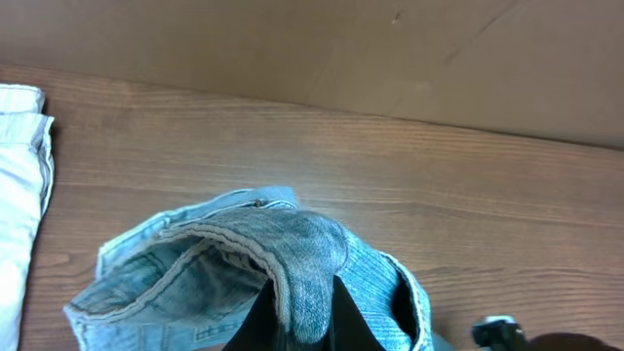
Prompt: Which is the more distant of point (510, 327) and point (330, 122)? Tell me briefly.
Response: Probably point (330, 122).

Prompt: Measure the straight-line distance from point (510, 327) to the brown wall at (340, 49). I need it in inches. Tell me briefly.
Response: Around 15.0 inches, point to point.

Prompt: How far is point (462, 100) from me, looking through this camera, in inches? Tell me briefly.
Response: 19.8 inches from the camera.

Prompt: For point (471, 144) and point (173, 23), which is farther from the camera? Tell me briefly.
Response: Point (471, 144), I'd say.

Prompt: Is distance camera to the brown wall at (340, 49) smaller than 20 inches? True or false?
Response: true

